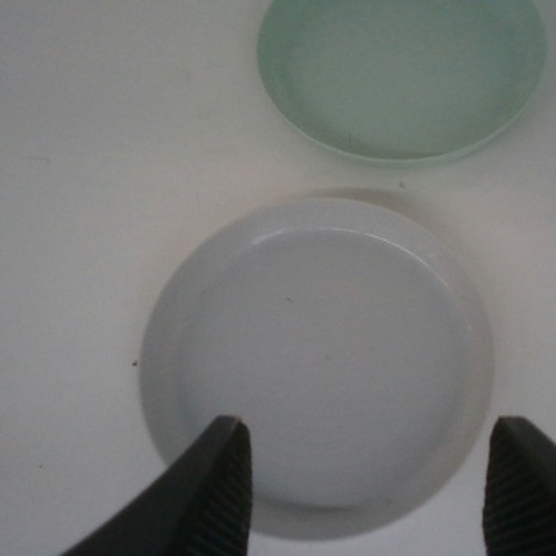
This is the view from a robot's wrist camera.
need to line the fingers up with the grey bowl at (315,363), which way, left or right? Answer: left
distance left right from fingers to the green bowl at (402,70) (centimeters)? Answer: right: 3.7 cm
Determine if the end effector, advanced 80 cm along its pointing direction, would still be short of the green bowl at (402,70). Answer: no
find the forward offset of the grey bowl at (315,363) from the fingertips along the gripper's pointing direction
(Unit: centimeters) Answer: 23.7 cm
